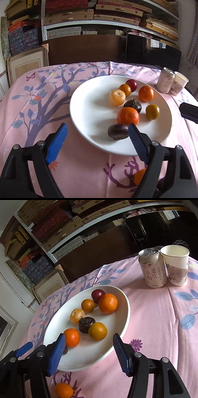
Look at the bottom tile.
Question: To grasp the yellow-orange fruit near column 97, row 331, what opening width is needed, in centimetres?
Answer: 3.8 centimetres

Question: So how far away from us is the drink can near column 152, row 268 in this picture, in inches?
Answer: 6.8 inches

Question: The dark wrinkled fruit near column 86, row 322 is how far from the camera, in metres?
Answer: 0.225 metres

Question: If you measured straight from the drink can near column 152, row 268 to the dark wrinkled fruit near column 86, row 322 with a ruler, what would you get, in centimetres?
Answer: 19.5 centimetres

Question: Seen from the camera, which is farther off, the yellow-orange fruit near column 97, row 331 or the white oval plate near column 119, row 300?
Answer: The white oval plate

